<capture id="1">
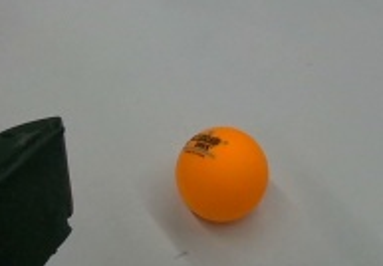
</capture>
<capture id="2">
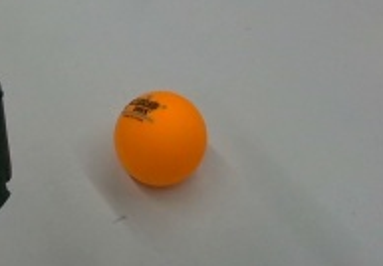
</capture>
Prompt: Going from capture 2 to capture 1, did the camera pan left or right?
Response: left

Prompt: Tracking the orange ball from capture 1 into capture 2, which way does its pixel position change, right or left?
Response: left

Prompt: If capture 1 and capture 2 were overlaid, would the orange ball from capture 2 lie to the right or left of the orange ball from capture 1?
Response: left

